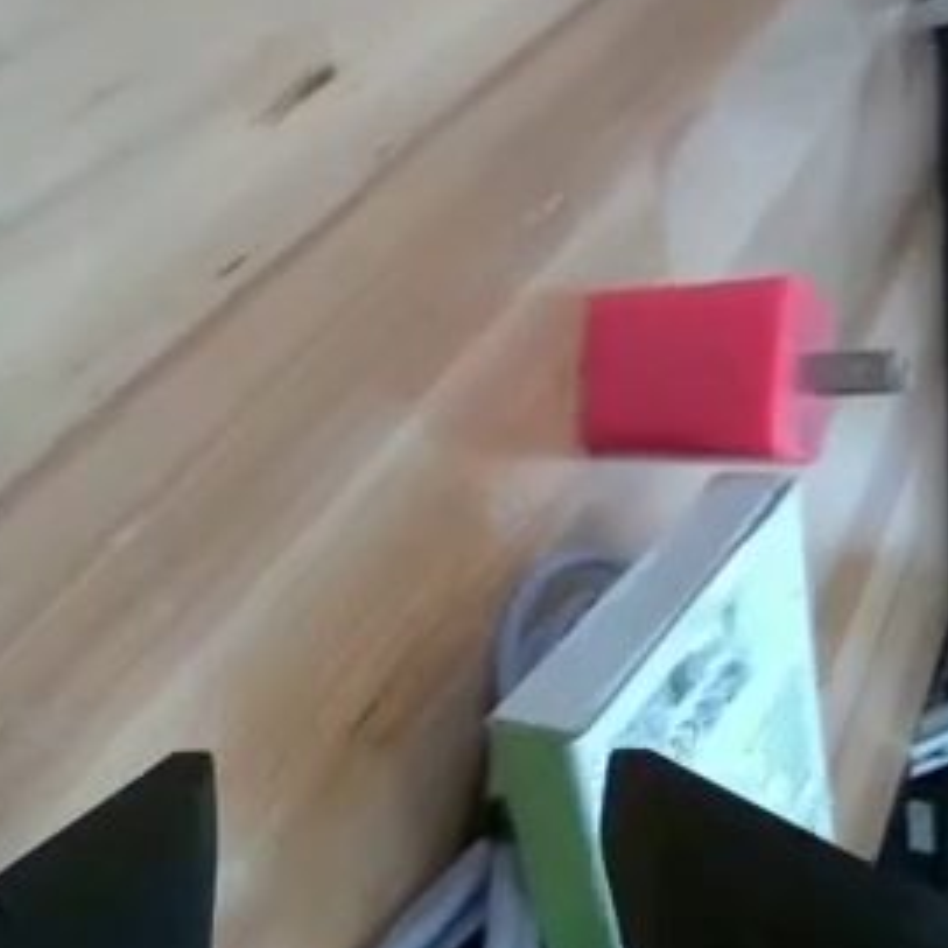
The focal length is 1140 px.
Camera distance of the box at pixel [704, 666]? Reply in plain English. The estimated depth of the box at pixel [704, 666] from the camera is 0.178 m.
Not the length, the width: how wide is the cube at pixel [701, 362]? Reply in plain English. The true width of the cube at pixel [701, 362] is 0.033 m.
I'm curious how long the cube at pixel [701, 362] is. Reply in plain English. Based on the photo, the length of the cube at pixel [701, 362] is estimated at 0.056 m.
